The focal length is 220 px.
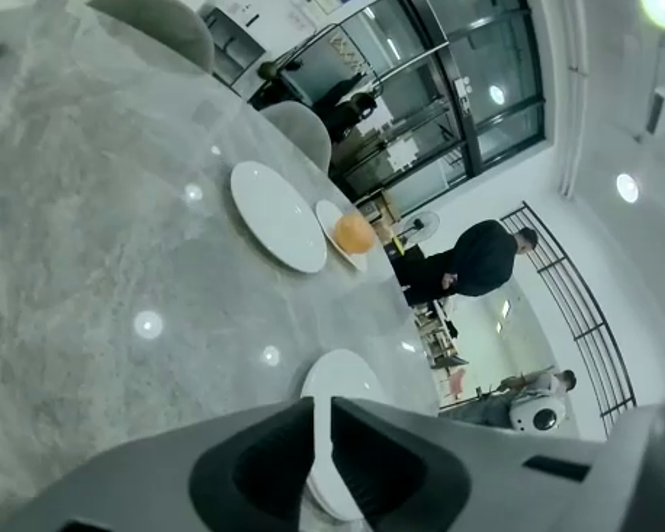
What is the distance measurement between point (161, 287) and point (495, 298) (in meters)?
5.827

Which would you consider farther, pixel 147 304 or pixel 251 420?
pixel 147 304

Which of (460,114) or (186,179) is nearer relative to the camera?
(186,179)

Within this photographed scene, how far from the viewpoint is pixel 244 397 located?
0.383 feet

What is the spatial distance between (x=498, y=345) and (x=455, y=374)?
130.9cm

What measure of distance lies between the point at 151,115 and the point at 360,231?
0.320m

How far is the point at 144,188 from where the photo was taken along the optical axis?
121 millimetres

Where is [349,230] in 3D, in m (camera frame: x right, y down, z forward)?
(0.028, -0.059, 0.358)

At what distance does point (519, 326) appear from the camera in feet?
12.365

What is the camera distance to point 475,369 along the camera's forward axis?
406.9 cm

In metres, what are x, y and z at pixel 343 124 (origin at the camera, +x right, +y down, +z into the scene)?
(0.100, -1.153, 1.634)

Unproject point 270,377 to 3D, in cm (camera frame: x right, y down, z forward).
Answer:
(-4.4, 8.1, 14.2)

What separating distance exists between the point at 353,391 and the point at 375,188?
13.383ft

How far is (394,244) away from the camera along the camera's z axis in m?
3.841

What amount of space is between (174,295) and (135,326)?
0.031 meters

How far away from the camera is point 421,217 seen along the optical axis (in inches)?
164.23

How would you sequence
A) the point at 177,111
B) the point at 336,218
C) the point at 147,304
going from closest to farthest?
the point at 147,304 → the point at 177,111 → the point at 336,218

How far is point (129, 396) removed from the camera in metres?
0.066

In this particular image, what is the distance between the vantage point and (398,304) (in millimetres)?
598

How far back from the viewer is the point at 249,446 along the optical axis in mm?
53

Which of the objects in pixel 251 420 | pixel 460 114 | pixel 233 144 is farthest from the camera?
pixel 460 114

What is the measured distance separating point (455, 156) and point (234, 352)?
4.650 metres

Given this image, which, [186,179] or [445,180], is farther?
[445,180]
